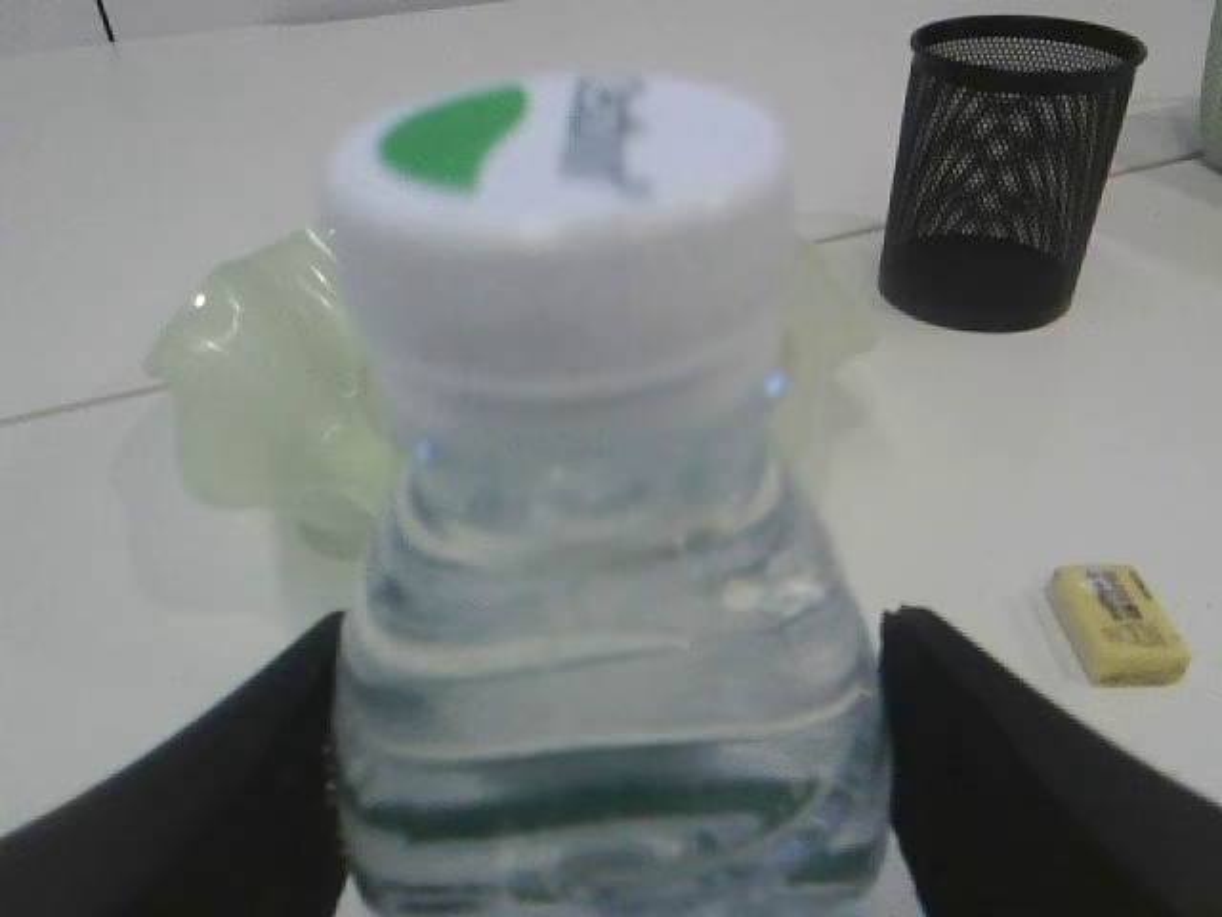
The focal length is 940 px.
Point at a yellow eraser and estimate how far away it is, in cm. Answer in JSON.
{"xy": [1117, 623], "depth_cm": 24.0}
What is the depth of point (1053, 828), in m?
0.077
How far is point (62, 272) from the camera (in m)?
0.459
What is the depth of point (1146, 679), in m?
0.236
